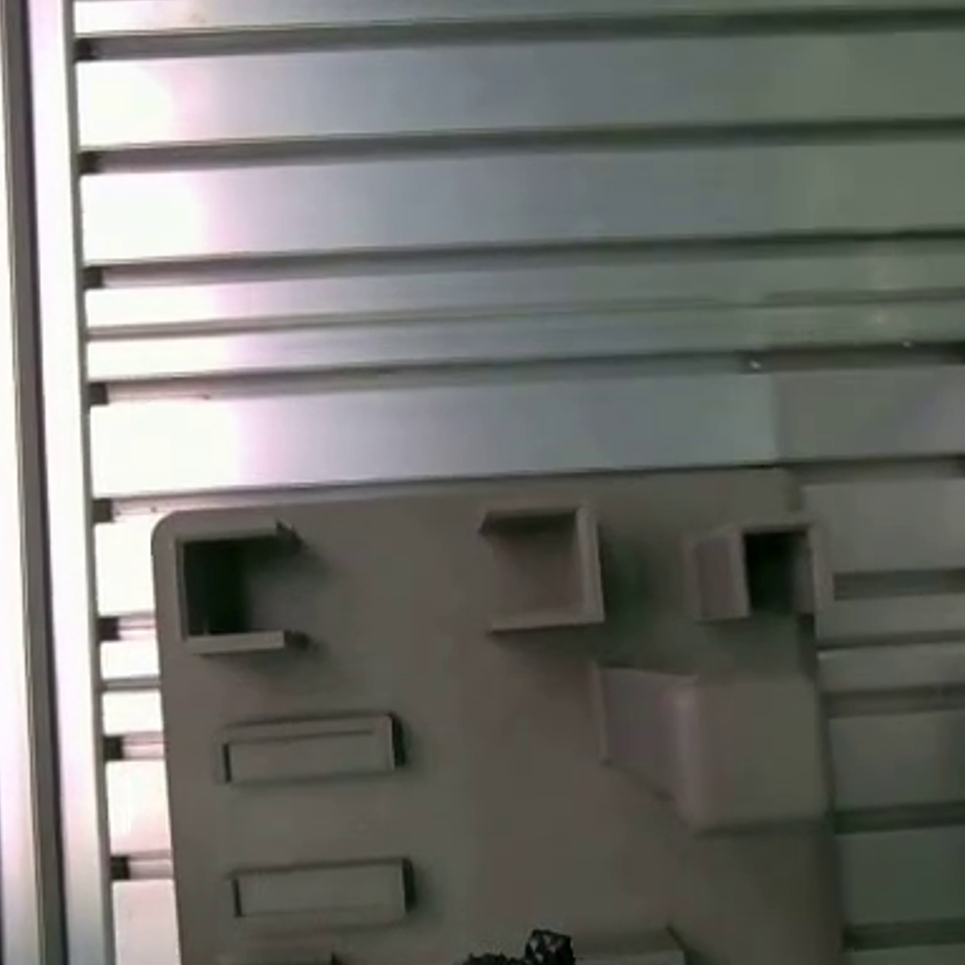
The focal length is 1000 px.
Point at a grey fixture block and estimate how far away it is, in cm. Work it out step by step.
Position in the image: (699, 740)
Edges: (711, 679), (711, 830)
Size in pixels = 830 - 679 = 151 px
Actual size ≈ 2.9 cm
Depth = focal length · actual size / size in pixels = 1000 · 2.9 / 151 = 19.2 cm
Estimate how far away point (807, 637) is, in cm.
33.4
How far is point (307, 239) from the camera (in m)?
0.340
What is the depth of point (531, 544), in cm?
32.9
